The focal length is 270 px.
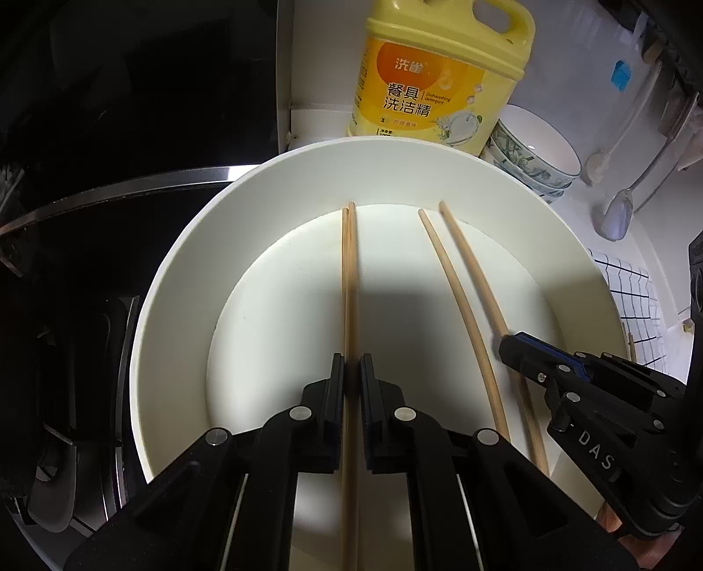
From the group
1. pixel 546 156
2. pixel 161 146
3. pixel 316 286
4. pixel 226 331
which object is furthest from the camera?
pixel 546 156

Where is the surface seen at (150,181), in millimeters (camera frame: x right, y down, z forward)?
(-221, -123, 215)

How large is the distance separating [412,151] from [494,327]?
0.135 meters

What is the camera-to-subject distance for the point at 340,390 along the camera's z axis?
0.092 meters

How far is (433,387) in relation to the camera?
5.79 inches

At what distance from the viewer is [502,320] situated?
0.172 meters

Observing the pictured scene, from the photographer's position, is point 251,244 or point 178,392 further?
point 251,244

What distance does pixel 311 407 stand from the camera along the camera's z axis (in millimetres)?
83

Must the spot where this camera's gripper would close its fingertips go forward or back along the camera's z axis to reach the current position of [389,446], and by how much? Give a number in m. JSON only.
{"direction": "back", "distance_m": 0.063}

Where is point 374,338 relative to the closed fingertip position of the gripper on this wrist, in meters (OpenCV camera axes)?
(0.014, -0.009, 0.025)

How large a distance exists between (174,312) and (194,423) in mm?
56

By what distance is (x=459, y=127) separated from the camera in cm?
19.2

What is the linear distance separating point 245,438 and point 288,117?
28.5 cm

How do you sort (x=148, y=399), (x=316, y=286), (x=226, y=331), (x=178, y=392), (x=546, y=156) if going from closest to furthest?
(x=148, y=399) < (x=178, y=392) < (x=226, y=331) < (x=316, y=286) < (x=546, y=156)

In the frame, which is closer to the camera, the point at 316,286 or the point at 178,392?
the point at 178,392

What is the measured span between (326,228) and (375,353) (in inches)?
3.58

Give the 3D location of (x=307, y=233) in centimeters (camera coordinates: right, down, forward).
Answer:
(-3.0, -4.1, 17.9)

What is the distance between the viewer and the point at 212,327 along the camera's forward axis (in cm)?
14.0

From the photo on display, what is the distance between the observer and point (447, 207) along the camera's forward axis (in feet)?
0.657

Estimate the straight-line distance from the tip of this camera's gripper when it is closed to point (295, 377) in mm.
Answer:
33

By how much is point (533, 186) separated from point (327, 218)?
206mm

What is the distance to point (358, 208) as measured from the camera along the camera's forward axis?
0.637ft

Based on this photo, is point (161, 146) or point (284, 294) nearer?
point (284, 294)

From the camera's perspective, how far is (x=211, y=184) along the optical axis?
8.79 inches

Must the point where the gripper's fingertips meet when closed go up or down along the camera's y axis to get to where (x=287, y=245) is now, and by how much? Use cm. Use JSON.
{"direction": "up", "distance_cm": 6.7}

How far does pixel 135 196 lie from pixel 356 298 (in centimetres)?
26.9

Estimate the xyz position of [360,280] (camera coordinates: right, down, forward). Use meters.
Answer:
(0.005, -0.008, 0.170)
